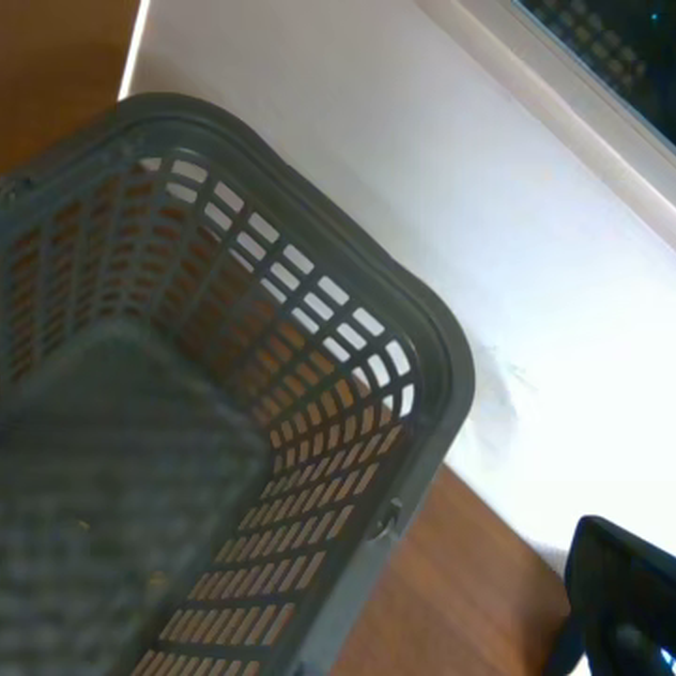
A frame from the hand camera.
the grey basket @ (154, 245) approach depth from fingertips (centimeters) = 42.9
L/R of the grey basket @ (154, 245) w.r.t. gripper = left
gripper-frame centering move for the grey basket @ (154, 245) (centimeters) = 10.1 to the left; 8.4 down
